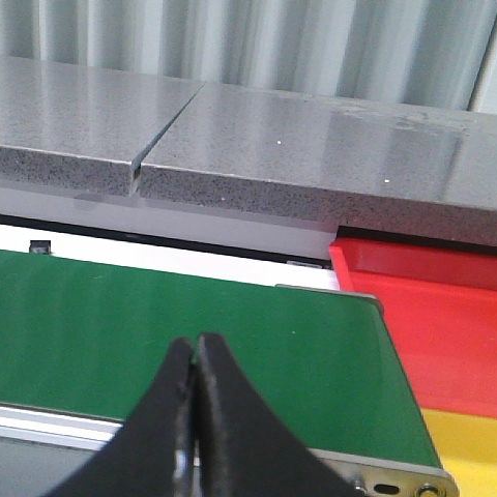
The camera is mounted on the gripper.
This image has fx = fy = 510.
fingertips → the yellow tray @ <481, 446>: 298 mm
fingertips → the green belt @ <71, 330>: 209 mm
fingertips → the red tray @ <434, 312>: 443 mm
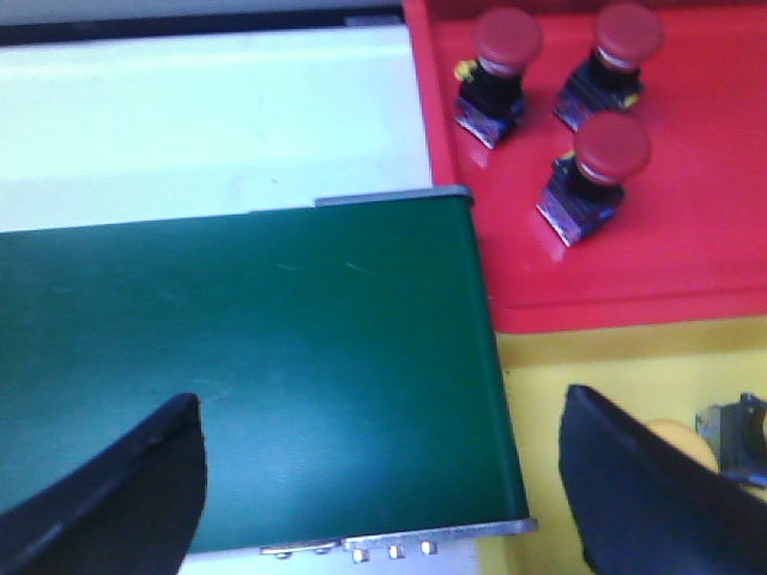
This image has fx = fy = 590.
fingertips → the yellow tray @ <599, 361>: 247 mm
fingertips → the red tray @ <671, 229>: 310 mm
